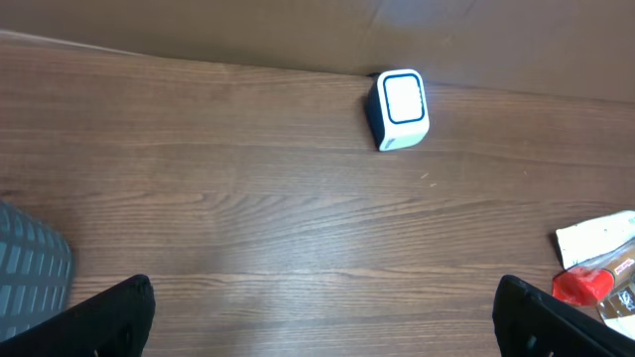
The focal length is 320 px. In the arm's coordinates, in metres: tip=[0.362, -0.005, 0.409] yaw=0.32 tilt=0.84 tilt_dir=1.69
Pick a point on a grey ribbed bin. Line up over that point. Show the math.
Grey ribbed bin: pixel (36, 257)
Going straight down, the gripper lands at: (255, 298)
Error right in the image ≈ -0.239 m
Error up in the image ≈ 0.038 m
Image right, in the arm's axes = (cos(yaw), sin(yaw)) = (cos(0.32), sin(0.32)) = (0.949, 0.315)
Image up, in the arm's axes = (-sin(yaw), cos(yaw)) = (-0.315, 0.949)
Move = error right × image right + error up × image up = -0.239 × (0.949, 0.315) + 0.038 × (-0.315, 0.949) = (-0.239, -0.039) m
Target = tip + move = (0.362, -0.005) + (-0.239, -0.039) = (0.123, -0.044) m
Distance to move = √((-0.239)² + (-0.039)²) = 0.242 m
Lined up to begin with (within 0.02 m)? 0.242 ≥ 0.02, so no
